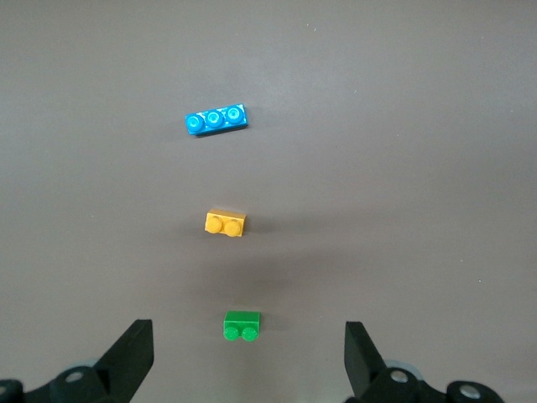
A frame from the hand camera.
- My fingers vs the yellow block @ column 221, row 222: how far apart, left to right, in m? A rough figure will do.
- Left: 0.07m
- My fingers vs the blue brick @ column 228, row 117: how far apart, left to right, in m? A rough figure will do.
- Left: 0.06m
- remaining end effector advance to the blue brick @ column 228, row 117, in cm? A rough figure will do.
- 36cm
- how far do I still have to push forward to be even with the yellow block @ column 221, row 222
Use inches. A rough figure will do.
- 15in
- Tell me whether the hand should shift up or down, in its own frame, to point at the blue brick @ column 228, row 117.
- Up
